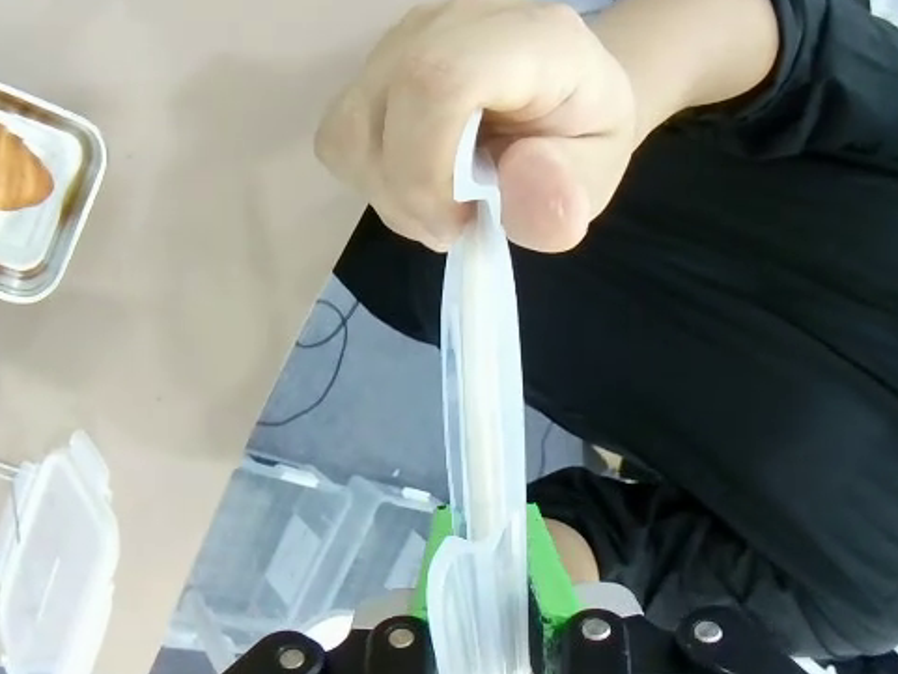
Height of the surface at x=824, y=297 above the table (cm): 35.8
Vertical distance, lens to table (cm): 52.0
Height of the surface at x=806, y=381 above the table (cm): 36.8
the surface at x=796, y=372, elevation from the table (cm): 36.0
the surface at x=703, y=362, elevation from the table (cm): 29.7
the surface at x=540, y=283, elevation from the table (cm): 14.9
